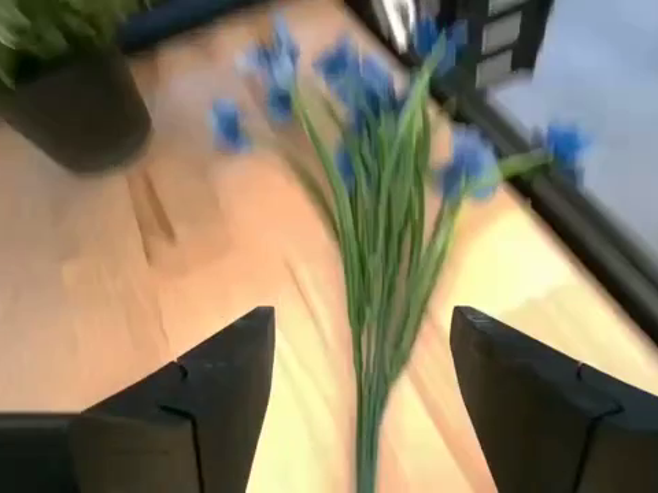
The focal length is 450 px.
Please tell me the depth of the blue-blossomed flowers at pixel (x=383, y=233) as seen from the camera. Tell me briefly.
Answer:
Around 8 in.
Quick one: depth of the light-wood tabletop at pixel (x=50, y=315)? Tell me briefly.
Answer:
It's roughly 9 in from the lens.
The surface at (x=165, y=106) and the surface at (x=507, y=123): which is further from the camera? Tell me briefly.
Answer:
It would be the surface at (x=165, y=106).
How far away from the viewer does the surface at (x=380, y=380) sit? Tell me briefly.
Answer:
It's roughly 7 in from the lens.
